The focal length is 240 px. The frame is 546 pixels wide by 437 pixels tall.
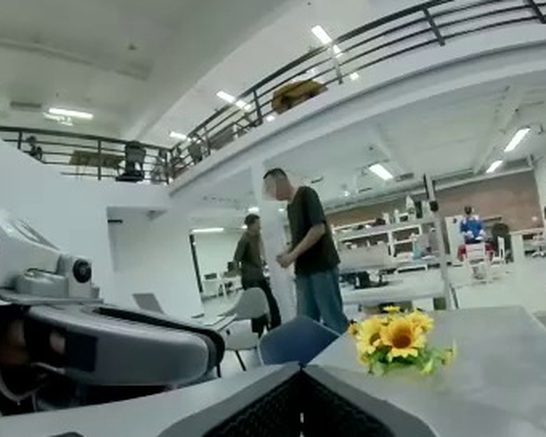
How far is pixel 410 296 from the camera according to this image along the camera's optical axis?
2.388 metres

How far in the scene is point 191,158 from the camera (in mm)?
4899

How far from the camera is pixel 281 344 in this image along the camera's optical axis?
761mm

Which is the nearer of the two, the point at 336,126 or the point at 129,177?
the point at 336,126

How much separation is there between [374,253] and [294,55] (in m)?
4.972

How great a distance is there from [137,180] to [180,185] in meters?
1.080

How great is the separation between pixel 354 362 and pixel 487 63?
2879 mm

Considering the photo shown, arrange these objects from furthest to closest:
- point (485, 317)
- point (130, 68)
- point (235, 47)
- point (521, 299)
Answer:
1. point (130, 68)
2. point (235, 47)
3. point (521, 299)
4. point (485, 317)

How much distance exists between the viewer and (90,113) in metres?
5.913

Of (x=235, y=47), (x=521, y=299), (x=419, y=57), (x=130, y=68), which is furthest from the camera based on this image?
(x=130, y=68)

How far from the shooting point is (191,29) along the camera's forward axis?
158.74 inches

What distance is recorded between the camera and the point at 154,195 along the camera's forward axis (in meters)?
4.574

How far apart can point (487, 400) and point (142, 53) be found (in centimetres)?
659.6

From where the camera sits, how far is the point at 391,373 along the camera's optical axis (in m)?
0.366

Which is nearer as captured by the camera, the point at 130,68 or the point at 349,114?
the point at 349,114

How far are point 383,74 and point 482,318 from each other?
2.529 metres

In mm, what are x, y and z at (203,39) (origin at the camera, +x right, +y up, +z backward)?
(-1395, 3448, -4145)

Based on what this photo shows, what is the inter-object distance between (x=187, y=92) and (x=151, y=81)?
3.415ft

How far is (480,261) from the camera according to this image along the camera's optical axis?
146.30 inches

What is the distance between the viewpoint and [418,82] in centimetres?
208.6

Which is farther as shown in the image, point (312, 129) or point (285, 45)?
point (285, 45)

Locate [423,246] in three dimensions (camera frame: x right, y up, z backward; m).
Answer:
(1.718, -0.299, -2.450)

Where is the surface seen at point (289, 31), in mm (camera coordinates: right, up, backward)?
(262, 3924, -4468)
